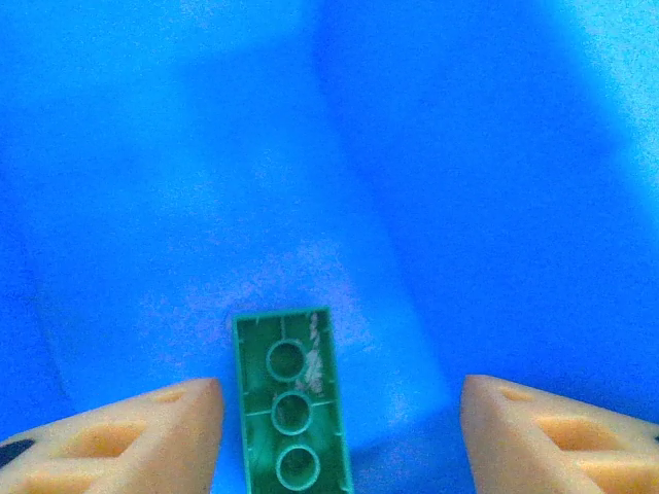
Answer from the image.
If the goal is to get the blue tray near (463, 206) nearer the photo's vertical midline, should I tap its right or left side? Right
If every pixel's y were replaced by height minus y, which side would the blue tray near (463, 206) land on, right or left? Right
